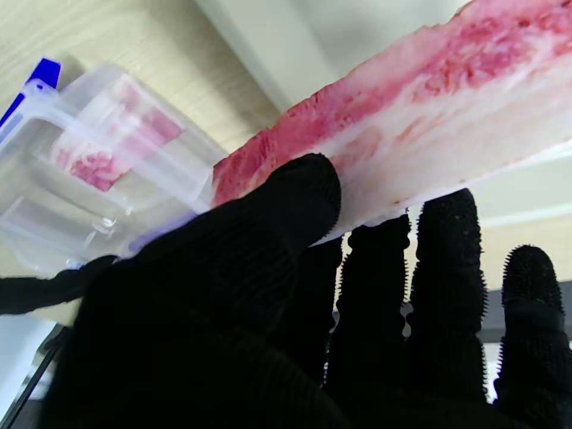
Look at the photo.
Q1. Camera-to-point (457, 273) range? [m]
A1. 0.106

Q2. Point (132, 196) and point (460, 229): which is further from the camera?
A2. point (132, 196)

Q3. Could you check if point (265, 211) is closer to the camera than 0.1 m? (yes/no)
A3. Yes.

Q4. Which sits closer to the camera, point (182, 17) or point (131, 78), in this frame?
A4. point (182, 17)

